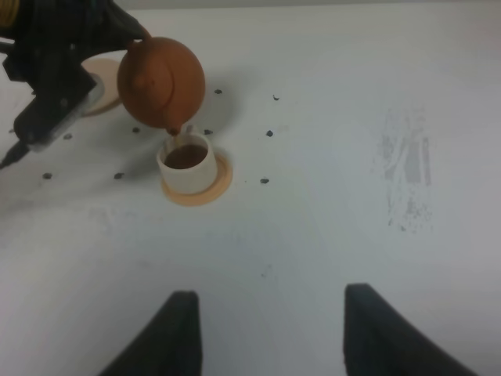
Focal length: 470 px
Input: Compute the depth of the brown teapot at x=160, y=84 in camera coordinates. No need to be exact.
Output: 39 centimeters
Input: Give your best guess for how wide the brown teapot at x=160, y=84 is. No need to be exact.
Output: 7 centimeters
